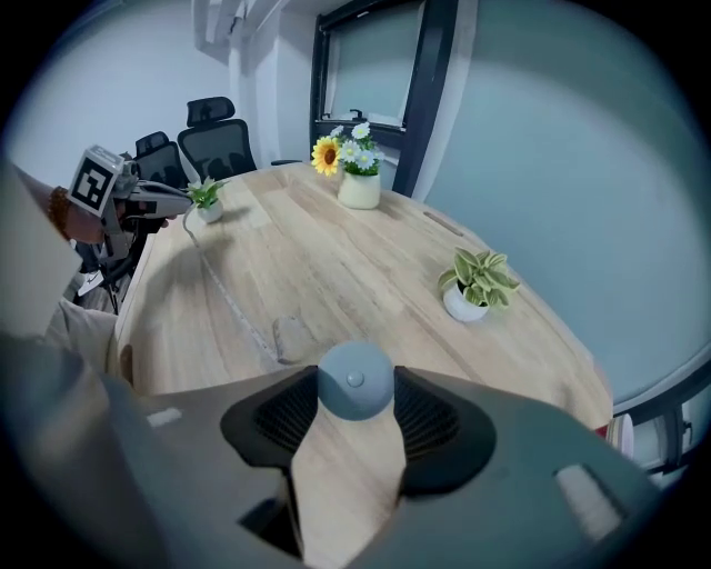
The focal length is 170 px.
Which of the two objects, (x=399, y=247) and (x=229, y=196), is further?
(x=229, y=196)

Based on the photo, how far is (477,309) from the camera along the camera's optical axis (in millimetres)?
171

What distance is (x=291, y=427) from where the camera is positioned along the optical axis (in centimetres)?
6.6

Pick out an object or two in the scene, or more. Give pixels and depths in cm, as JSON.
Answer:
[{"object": "tape measure", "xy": [353, 376], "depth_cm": 9.6}]

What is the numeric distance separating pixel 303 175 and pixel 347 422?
679 millimetres

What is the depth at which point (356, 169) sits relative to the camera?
0.312m

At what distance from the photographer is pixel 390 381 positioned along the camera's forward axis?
0.097 metres

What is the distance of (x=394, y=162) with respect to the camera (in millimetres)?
742

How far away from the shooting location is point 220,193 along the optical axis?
1.350 feet

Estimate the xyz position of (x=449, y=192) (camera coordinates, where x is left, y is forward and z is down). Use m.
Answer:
(-0.423, 0.643, -0.415)

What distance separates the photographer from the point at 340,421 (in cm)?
12.7

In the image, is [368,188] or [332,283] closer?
[332,283]

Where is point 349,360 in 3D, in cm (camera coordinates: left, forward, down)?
(0.4, 10.1, 4.8)

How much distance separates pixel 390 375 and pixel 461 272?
145 millimetres

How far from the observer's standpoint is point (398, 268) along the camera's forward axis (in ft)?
0.849

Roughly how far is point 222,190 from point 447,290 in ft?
2.247

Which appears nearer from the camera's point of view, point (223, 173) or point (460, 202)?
point (460, 202)

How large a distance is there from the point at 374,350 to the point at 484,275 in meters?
0.149
